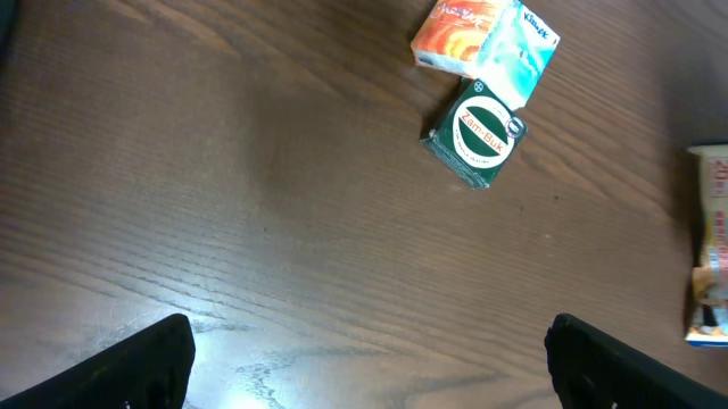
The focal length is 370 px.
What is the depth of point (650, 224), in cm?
36.7
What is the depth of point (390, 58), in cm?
29.1
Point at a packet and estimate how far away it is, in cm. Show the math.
Pixel: (473, 140)
Endpoints: (450, 169), (503, 106)
Size in pixels = √((503 − 450)² + (169 − 106)²) = 82 px
Real size ≈ 6.4 cm
Depth = focal length × real size / size in pixels = 370 × 6.4 / 82 = 28.9 cm
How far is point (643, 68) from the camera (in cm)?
36.3
